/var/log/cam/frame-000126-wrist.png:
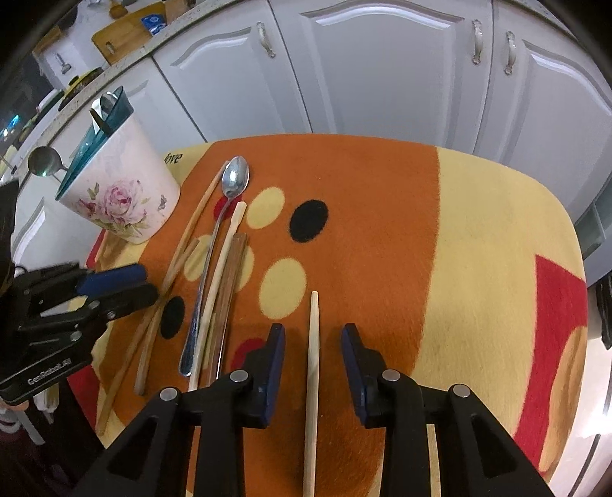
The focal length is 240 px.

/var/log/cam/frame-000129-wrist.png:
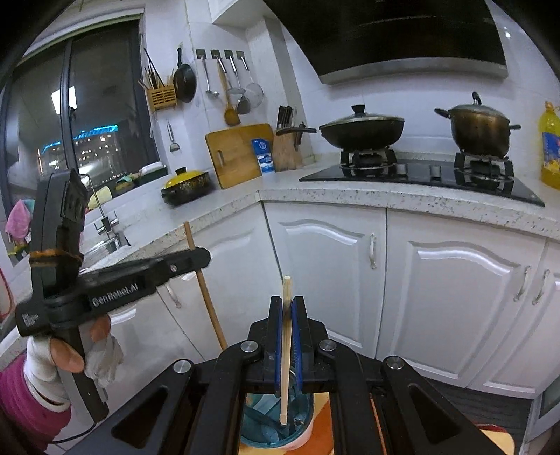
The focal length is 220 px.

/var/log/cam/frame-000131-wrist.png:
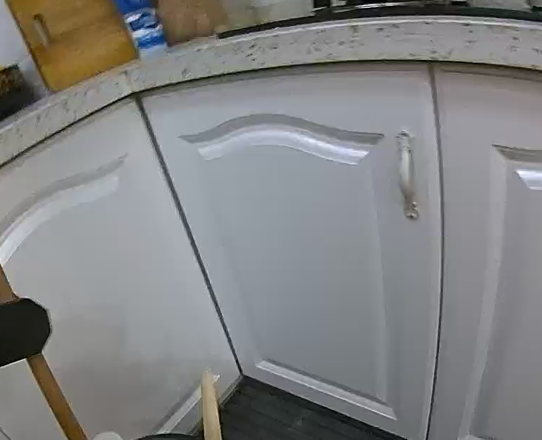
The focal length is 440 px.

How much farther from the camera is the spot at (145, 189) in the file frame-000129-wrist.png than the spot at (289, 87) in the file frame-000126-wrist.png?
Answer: 17.6 in
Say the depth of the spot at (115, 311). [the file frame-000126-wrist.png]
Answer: about 4.3 in
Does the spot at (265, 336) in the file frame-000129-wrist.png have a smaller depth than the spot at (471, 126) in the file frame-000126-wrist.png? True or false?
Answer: true
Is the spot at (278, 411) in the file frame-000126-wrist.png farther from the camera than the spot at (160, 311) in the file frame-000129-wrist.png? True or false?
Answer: false
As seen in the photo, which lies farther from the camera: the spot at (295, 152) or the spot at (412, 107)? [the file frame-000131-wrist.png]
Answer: the spot at (295, 152)
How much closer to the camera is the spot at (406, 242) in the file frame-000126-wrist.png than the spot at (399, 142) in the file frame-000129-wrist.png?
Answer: 26.3 in
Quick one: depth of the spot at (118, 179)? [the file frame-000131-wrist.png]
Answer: about 26.1 in
